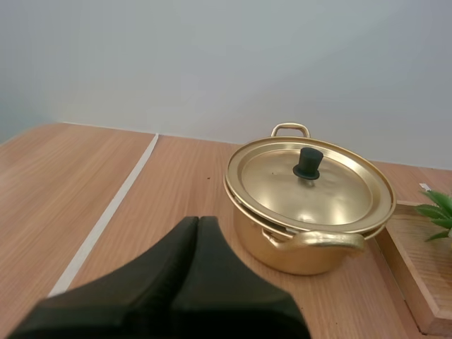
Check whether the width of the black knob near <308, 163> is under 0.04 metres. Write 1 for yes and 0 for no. 1
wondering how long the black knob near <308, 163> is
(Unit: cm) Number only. 3.2
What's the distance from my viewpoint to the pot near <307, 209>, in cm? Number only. 24.5
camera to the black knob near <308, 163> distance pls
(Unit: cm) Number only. 27.1
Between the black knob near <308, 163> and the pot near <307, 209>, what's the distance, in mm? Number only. 50
